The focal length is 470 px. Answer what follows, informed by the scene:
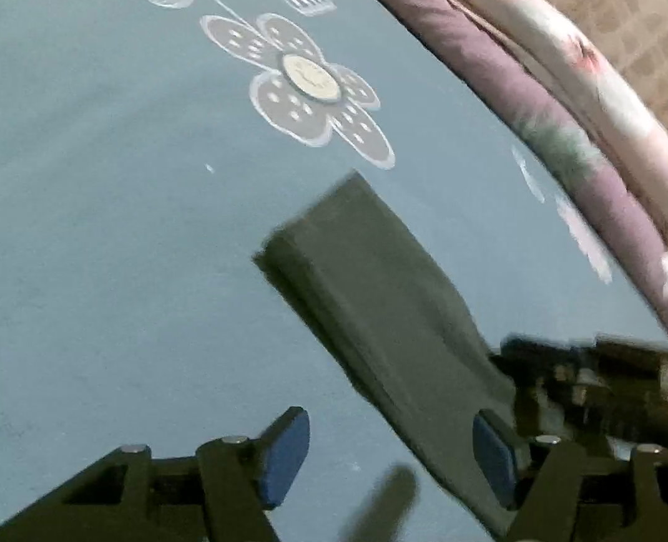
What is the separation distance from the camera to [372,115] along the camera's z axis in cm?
36.5

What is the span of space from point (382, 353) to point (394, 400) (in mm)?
21

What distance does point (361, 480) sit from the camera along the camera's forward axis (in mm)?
162

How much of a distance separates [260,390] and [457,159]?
0.34 metres

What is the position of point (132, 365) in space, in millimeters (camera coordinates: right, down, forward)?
(-65, 29, 137)

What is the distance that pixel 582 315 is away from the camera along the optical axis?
420 millimetres

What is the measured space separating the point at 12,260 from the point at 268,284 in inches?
4.10

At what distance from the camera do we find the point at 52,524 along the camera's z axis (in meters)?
0.06

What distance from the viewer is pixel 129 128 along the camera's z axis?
0.19m

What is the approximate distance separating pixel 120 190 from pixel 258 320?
77 millimetres

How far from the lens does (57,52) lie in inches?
7.39

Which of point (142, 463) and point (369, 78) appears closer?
point (142, 463)

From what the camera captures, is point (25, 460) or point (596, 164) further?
point (596, 164)

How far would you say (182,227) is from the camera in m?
0.18

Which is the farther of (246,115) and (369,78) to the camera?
(369,78)

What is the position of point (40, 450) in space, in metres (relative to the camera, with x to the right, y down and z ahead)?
(-0.083, 0.047, 0.103)

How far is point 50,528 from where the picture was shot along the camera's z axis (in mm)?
58

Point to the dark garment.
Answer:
(371, 294)
